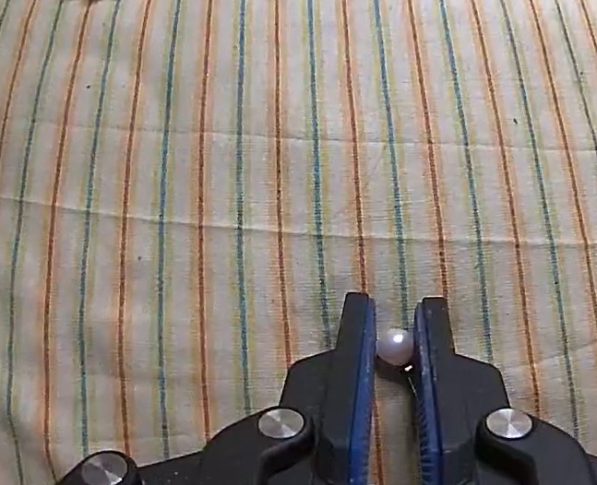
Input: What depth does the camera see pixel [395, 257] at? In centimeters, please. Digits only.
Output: 12.9
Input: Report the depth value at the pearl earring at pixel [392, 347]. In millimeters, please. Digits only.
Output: 121
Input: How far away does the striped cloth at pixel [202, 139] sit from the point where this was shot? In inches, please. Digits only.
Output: 5.3
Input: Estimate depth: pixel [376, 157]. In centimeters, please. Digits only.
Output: 13.5
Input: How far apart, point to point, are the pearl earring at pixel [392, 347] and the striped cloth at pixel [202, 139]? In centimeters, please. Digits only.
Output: 6.6
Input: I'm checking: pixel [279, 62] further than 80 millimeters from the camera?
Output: Yes.
